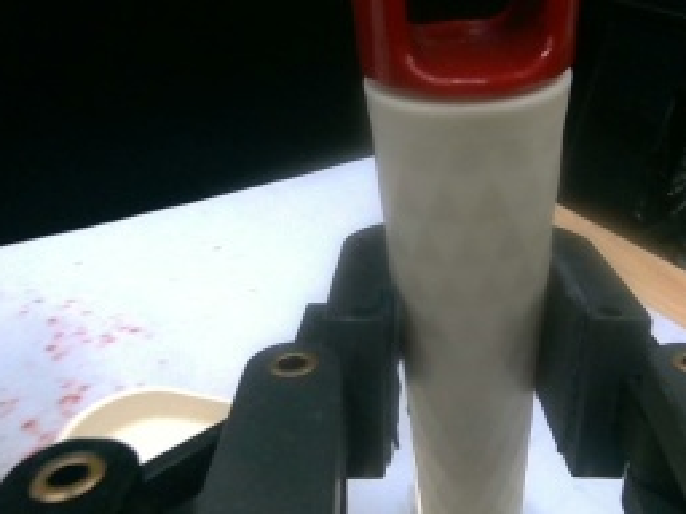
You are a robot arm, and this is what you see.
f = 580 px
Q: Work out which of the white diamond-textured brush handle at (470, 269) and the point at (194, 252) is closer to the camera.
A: the white diamond-textured brush handle at (470, 269)
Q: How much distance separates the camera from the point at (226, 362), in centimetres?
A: 31.6 cm
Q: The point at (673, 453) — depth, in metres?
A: 0.058 m
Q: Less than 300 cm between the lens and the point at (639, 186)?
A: yes
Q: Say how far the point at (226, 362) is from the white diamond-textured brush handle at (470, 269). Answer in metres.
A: 0.257 m
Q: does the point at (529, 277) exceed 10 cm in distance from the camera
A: no
